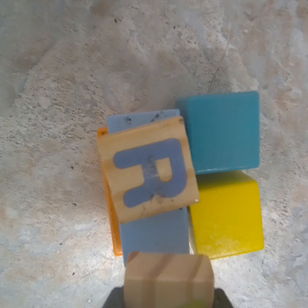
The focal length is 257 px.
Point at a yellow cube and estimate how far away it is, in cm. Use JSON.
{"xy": [227, 214], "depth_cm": 10.8}
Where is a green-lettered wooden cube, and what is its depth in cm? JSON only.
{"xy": [168, 290], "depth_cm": 8.1}
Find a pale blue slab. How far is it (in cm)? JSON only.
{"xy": [153, 233], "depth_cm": 10.7}
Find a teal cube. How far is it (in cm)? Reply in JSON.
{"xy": [223, 130], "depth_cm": 10.2}
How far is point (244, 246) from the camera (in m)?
0.111
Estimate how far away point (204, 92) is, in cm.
12.9
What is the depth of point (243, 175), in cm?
11.3
